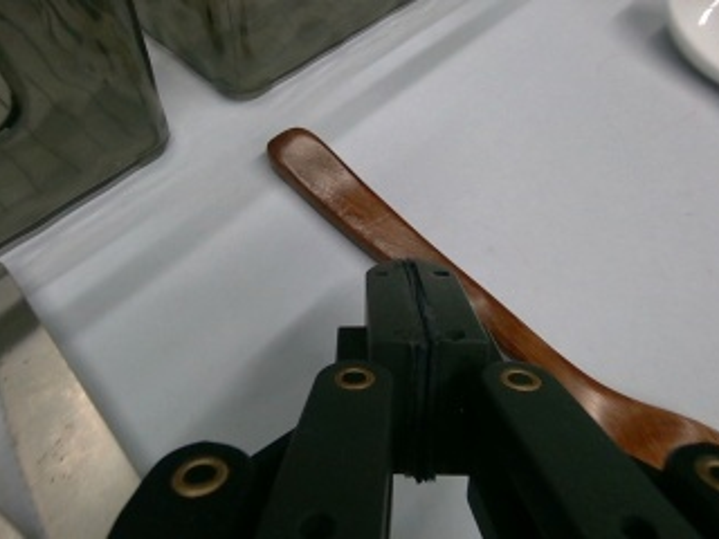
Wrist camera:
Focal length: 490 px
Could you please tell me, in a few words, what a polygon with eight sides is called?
It's called an octagon.
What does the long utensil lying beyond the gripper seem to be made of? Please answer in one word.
Wood
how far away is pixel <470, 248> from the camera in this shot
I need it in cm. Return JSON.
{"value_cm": 14.4}
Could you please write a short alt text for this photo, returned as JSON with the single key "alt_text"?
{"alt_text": "A black robotic gripper above a glossy brown utensil on a white surface, with dark translucent containers nearby"}
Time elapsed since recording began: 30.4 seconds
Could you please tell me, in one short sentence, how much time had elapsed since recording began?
30.4 seconds had elapsed since recording began.
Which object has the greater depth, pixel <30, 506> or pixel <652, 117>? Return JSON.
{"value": "pixel <652, 117>"}
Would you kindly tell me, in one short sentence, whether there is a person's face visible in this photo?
No, there is no person's face visible in the photo.
